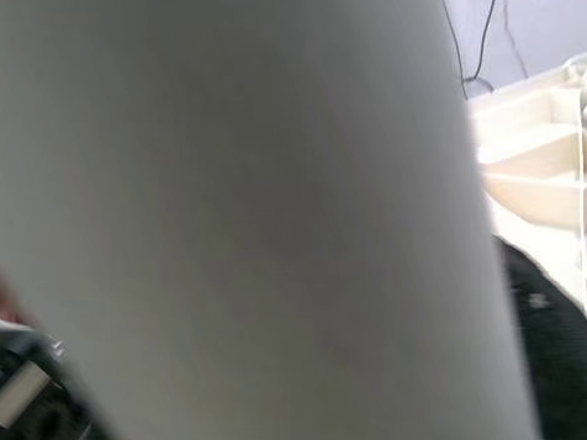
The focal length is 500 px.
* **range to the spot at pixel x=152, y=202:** 51 millimeters
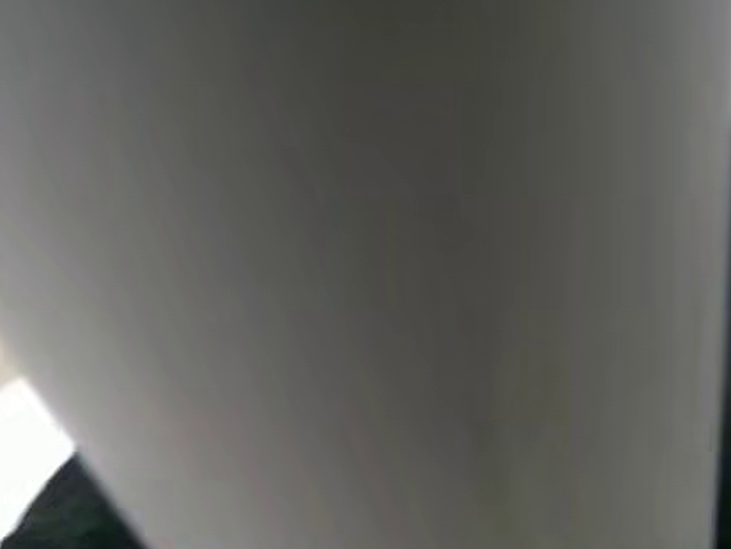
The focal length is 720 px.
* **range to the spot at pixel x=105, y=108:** 41 millimeters
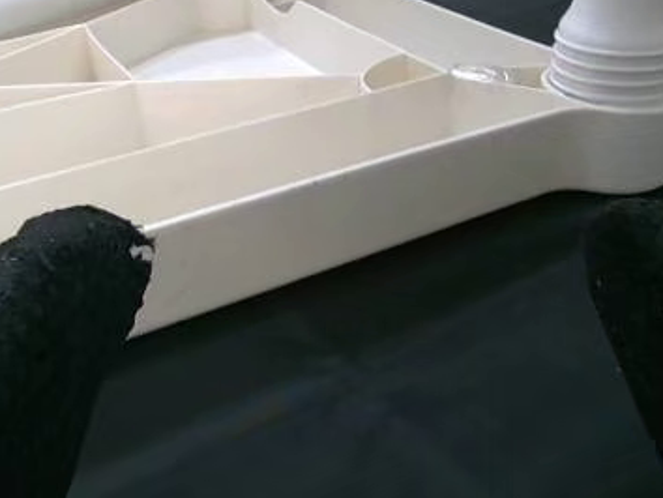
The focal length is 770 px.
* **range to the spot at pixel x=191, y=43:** 433 millimeters
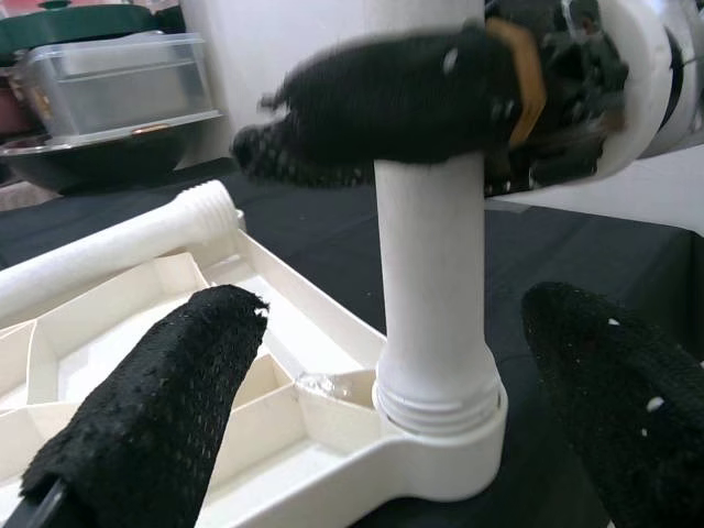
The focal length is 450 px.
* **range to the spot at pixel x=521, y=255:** 376 millimeters
